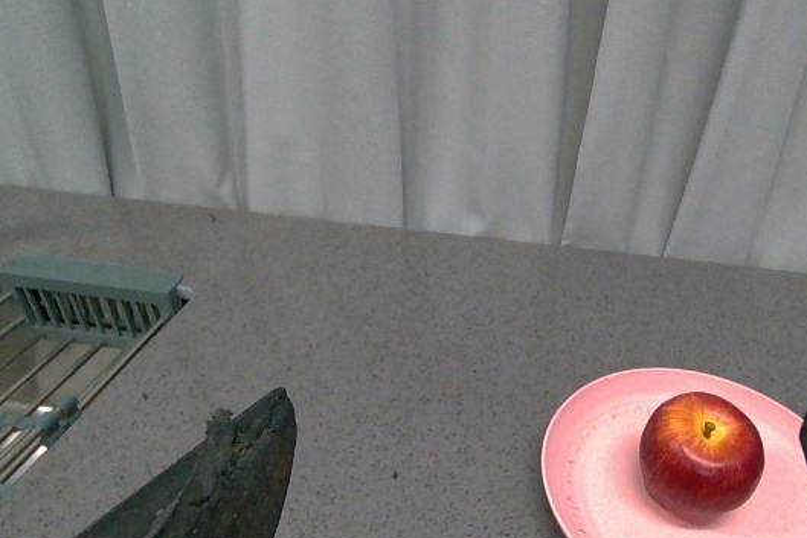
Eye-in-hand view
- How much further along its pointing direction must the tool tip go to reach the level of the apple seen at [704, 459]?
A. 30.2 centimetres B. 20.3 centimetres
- B.
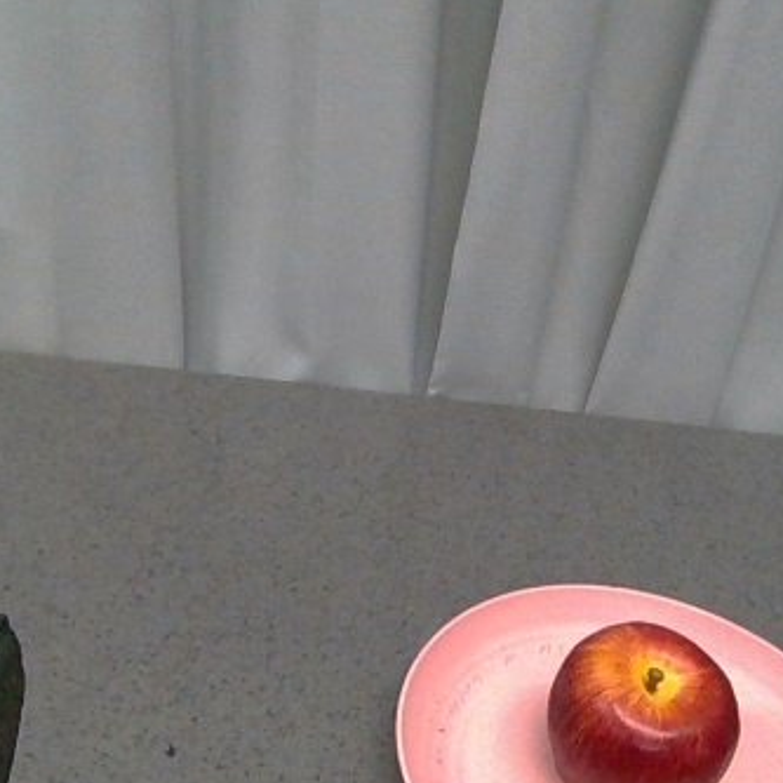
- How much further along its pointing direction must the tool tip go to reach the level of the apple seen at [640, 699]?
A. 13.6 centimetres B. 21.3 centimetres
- B.
